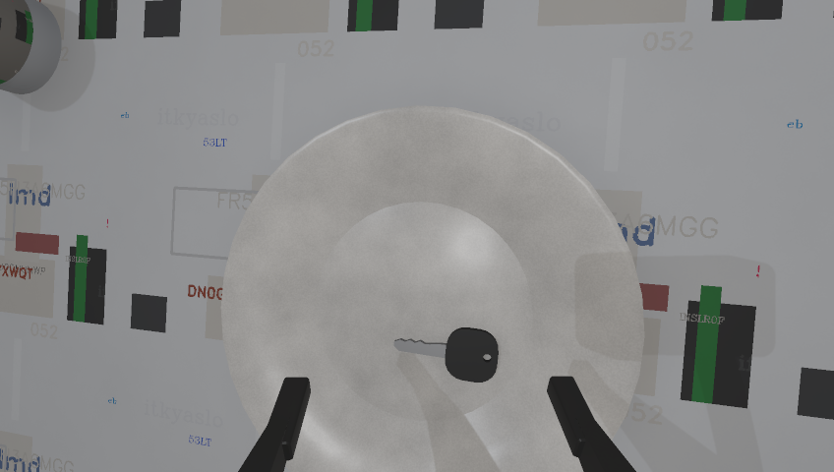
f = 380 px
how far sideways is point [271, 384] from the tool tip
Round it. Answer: Left 8 cm
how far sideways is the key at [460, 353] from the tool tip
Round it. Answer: Right 2 cm
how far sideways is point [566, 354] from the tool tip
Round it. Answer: Right 7 cm
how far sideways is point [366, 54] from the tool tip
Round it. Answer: Left 3 cm
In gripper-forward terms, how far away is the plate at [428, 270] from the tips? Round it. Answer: 7 cm
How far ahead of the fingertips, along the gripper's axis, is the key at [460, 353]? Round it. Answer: 5 cm
